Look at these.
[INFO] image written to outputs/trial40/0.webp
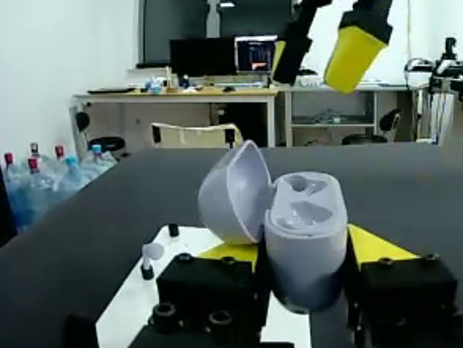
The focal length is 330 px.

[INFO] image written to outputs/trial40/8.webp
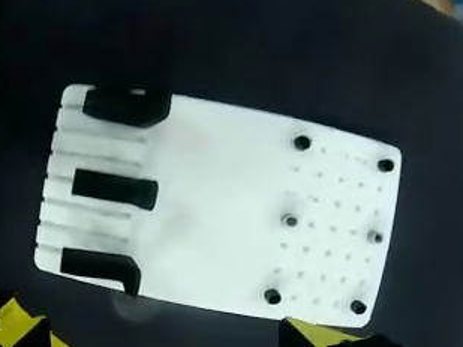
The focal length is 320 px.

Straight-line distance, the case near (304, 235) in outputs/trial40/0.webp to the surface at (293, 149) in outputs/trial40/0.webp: 0.62 m.
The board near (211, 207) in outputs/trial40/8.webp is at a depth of 0.24 m.
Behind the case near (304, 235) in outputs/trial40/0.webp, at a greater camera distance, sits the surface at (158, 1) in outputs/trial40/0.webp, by 2.70 m.
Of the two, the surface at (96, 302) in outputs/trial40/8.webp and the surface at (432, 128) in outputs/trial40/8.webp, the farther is the surface at (432, 128) in outputs/trial40/8.webp.
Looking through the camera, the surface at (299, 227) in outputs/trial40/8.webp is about 0.24 m away.
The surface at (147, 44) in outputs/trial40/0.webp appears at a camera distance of 2.94 m.
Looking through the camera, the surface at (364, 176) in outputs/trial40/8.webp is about 0.25 m away.
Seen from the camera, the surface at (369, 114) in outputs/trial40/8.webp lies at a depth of 0.26 m.
